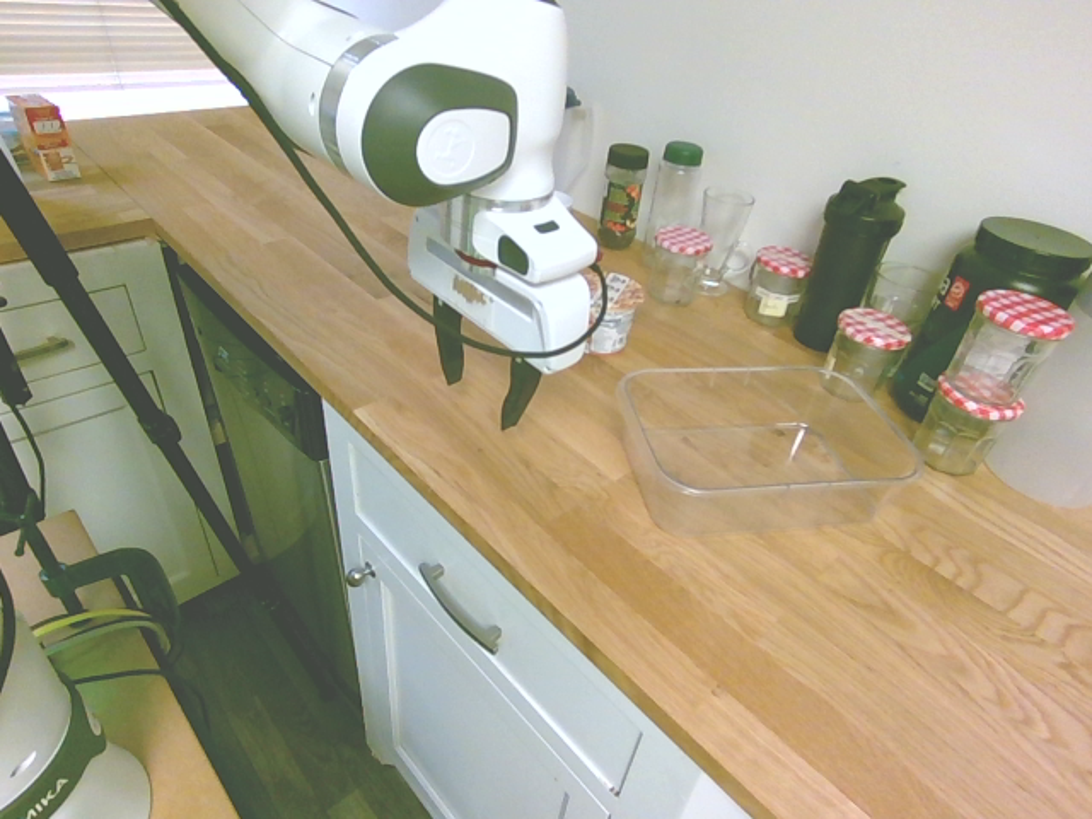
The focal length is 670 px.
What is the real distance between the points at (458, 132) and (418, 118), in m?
0.03
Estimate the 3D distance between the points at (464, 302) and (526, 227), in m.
0.11
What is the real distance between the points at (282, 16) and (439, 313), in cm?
26.9
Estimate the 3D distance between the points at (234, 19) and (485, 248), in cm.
20.6
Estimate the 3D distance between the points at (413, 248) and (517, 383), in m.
0.16
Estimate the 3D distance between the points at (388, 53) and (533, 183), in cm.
13.5
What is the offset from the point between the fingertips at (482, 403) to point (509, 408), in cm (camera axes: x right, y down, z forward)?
2.9, 0.5, -4.9
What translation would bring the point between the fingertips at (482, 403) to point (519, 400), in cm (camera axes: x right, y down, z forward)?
3.9, -0.3, -5.5
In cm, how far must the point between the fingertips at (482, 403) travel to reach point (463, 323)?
8.0
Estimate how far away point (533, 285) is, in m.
0.49
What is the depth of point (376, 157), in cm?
39.0
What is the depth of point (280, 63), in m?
0.42
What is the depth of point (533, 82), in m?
0.44
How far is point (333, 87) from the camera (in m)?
0.40
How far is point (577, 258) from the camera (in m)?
0.49
